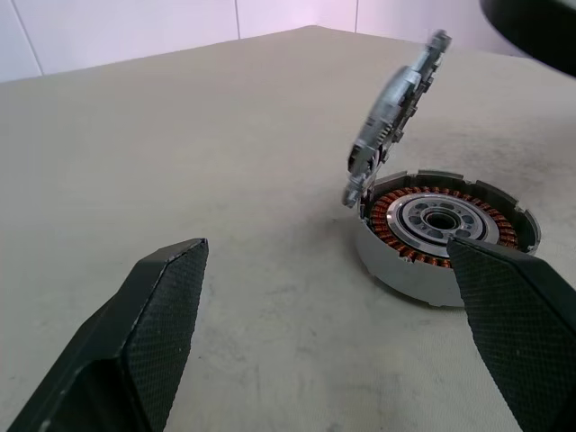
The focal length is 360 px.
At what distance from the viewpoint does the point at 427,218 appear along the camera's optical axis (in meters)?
0.161

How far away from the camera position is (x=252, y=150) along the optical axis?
0.861ft

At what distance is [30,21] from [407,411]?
57.3cm

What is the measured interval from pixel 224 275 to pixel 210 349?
1.52 inches

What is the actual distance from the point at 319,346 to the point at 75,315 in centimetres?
10.2

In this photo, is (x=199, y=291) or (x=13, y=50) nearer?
(x=199, y=291)

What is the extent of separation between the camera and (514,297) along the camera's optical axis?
0.233 feet

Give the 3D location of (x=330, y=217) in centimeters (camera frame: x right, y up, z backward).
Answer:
(2.3, 0.1, -19.4)

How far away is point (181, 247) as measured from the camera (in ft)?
0.281

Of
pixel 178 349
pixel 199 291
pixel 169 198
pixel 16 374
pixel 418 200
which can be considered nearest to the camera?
pixel 178 349

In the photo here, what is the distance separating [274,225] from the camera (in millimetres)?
191

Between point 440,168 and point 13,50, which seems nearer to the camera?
point 440,168

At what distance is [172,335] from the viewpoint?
0.239 feet

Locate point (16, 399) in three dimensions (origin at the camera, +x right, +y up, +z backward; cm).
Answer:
(-9.2, -6.1, -11.6)

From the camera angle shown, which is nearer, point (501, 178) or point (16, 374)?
point (16, 374)

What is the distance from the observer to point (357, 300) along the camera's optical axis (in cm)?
14.9

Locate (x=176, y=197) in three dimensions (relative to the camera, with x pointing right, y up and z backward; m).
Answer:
(-0.069, 0.013, -0.216)

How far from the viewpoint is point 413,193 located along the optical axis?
0.595 feet

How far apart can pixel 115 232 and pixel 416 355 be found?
0.160 meters

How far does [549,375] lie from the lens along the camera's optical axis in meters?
0.062

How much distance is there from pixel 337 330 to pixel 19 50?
0.536 metres

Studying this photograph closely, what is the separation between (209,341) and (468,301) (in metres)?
0.093

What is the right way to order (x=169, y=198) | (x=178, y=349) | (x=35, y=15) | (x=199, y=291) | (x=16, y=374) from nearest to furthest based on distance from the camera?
(x=178, y=349), (x=199, y=291), (x=16, y=374), (x=169, y=198), (x=35, y=15)
